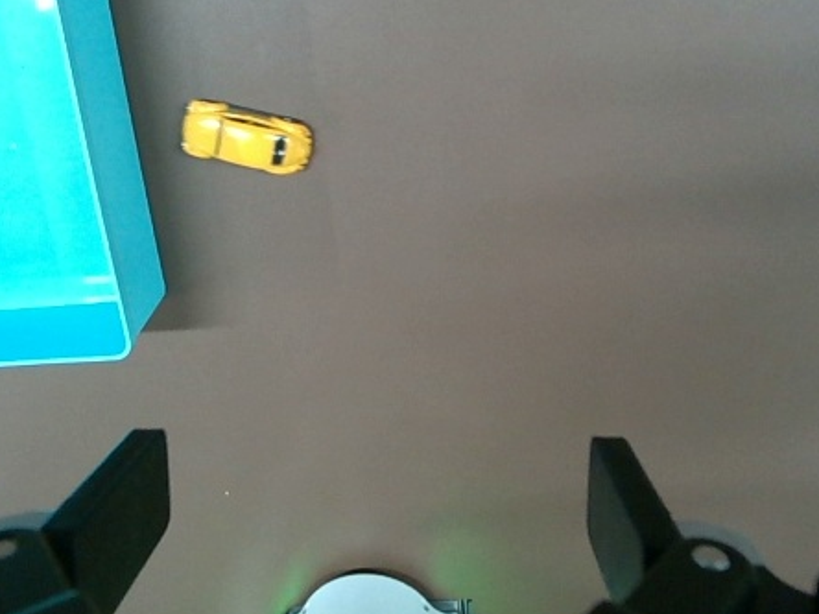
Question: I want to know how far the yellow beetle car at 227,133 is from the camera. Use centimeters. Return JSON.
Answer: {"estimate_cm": 58.0}

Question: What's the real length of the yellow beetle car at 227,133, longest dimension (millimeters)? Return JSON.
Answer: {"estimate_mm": 107}

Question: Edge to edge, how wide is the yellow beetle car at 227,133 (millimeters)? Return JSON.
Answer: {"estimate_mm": 46}

